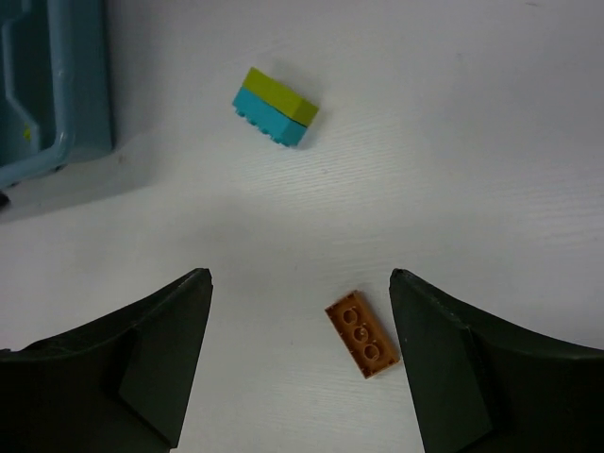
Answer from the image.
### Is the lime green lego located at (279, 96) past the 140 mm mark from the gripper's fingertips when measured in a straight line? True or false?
True

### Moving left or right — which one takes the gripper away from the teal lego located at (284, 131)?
Right

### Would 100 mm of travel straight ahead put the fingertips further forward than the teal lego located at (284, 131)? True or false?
False

